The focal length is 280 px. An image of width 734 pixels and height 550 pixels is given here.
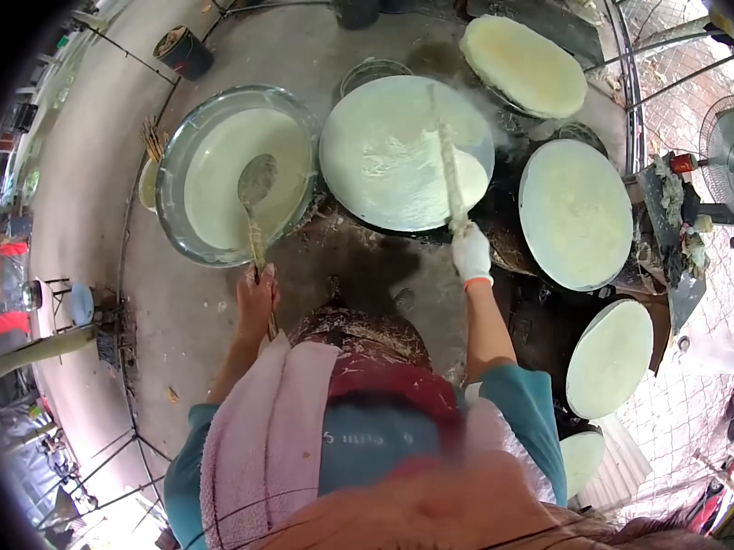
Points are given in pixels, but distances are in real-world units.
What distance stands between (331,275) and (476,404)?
1151mm

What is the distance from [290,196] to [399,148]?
0.339 m

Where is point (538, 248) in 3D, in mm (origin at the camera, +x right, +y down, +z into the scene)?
(388, -67, 557)

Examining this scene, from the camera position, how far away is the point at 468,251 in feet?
1.605

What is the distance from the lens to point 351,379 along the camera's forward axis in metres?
0.288

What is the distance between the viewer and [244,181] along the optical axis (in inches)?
17.05

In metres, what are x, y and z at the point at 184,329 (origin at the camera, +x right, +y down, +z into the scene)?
(-1.167, 0.321, 1.497)

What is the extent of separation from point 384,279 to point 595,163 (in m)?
1.072

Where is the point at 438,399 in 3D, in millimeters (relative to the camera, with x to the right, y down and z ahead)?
(80, 143, 296)

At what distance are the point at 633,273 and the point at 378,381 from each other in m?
0.966

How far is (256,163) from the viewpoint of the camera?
0.435 meters

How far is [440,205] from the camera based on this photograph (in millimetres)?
574

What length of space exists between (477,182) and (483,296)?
25.6 centimetres

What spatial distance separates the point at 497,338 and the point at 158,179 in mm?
1007

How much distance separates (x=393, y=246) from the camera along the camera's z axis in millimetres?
1358

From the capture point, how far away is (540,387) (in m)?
0.343

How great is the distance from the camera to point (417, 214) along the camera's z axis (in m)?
0.583

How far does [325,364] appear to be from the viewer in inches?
12.71
